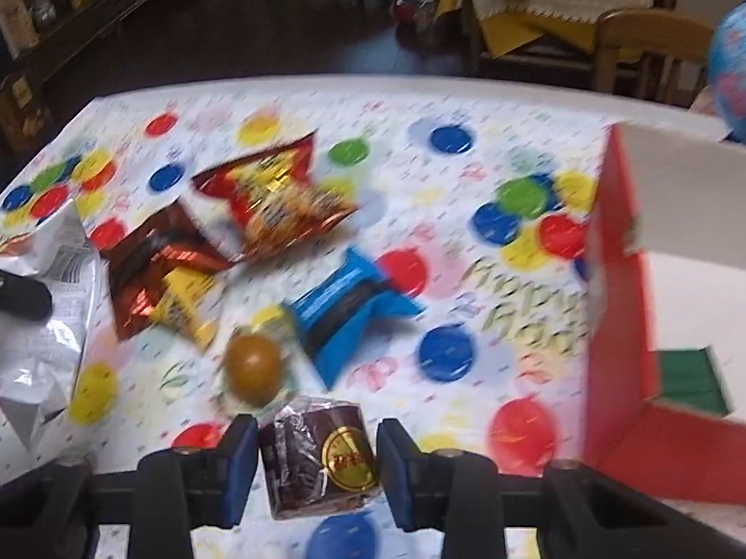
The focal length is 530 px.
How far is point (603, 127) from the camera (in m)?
0.470
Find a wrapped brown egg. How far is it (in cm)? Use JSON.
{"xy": [253, 364], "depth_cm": 32.0}
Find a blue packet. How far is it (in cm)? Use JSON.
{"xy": [348, 310], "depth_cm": 32.2}
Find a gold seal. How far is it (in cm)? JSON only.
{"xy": [349, 458], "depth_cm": 13.7}
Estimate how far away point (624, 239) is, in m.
0.259
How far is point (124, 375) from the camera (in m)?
0.358
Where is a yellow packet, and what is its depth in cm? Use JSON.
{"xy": [183, 310], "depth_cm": 35.1}
